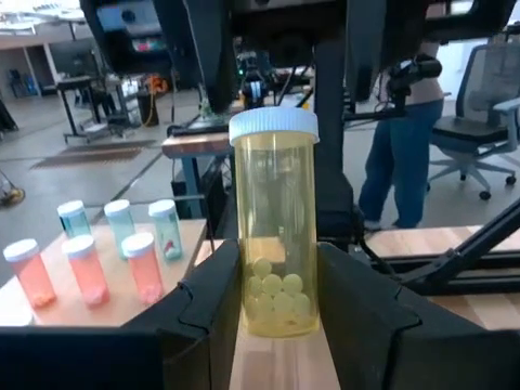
For my lab report, what is the width of the yellow medicine bottle? The physical width of the yellow medicine bottle comes out to 22 mm.
Give me a length estimate for the yellow medicine bottle. The real-world length of the yellow medicine bottle comes to approximately 63 mm.
